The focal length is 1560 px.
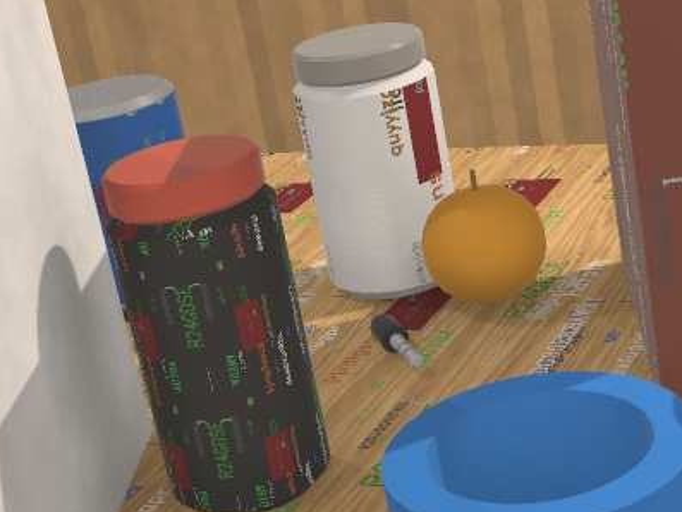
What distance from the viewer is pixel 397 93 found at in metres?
0.739

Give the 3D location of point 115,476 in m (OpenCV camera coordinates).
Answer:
(-0.089, 0.088, 0.627)

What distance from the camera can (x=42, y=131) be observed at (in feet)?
1.958

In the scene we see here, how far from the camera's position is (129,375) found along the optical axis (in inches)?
26.21

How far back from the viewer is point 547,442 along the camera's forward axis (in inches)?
21.68

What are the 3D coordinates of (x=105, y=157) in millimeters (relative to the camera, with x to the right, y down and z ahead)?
(-119, -50, 798)

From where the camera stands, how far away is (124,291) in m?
0.580

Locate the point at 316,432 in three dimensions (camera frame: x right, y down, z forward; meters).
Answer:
(-0.009, 0.068, 0.604)

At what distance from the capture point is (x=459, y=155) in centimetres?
98.0

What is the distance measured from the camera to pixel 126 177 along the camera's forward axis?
0.567m

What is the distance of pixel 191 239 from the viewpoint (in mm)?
555

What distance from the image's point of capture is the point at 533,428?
0.549 meters
